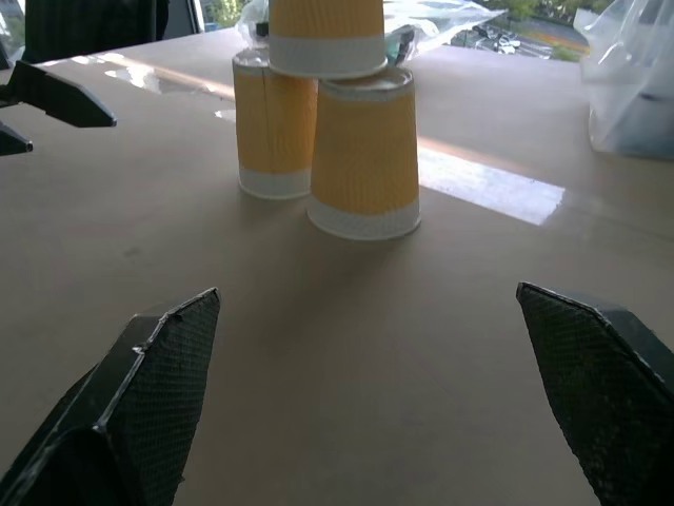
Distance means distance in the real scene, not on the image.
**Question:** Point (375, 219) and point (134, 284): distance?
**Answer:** I get 13.9 cm.

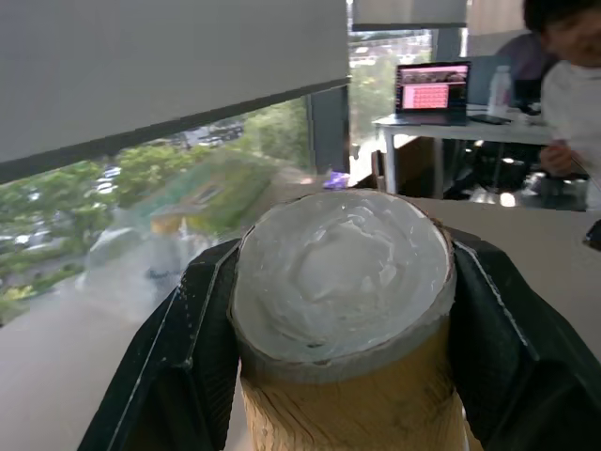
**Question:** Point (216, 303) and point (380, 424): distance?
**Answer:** I get 3.9 cm.

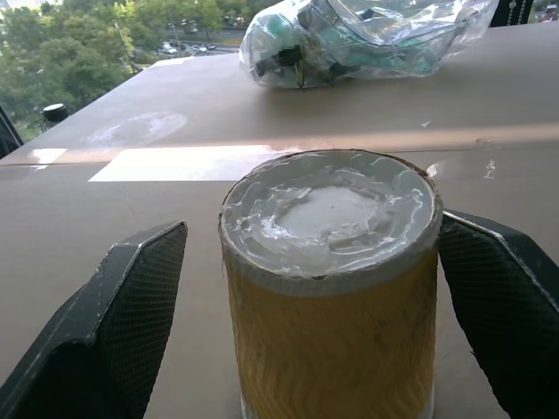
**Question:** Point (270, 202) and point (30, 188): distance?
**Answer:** I get 32.6 cm.

